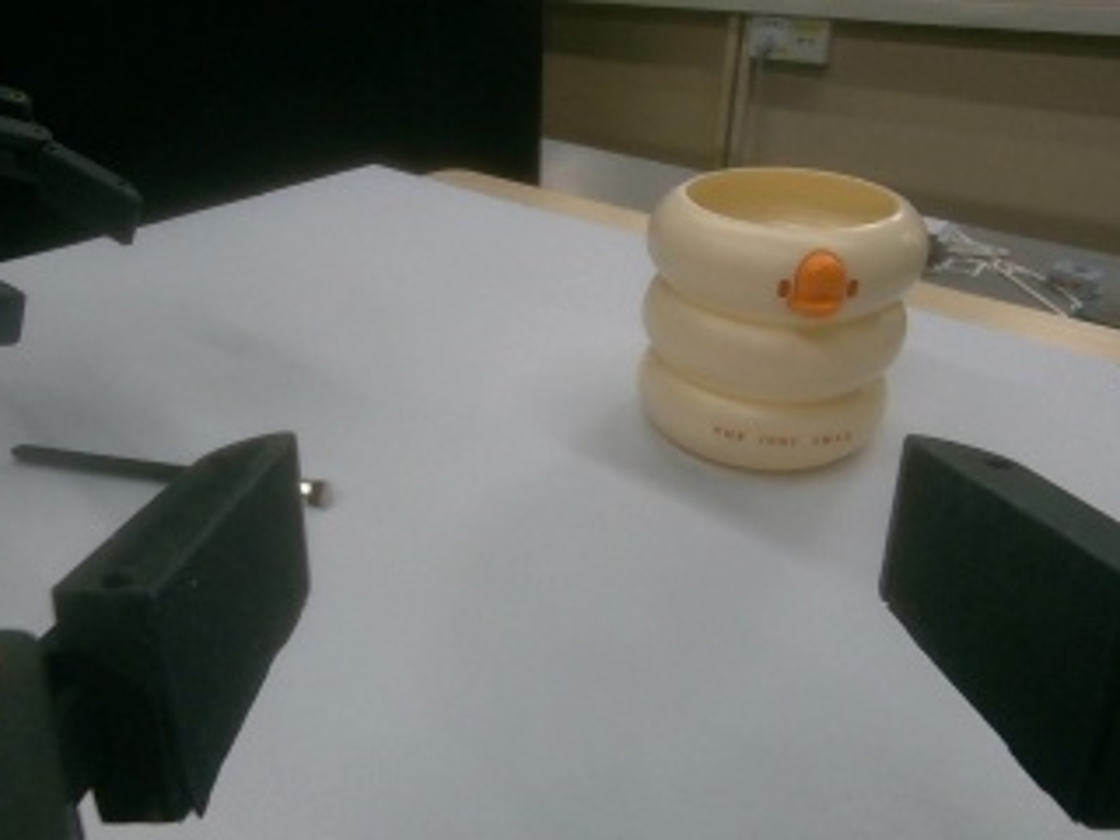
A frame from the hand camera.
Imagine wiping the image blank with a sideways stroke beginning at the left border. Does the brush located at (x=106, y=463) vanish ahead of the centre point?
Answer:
Yes.
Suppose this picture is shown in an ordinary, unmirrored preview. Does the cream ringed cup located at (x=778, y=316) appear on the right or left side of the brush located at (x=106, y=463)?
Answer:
Right.
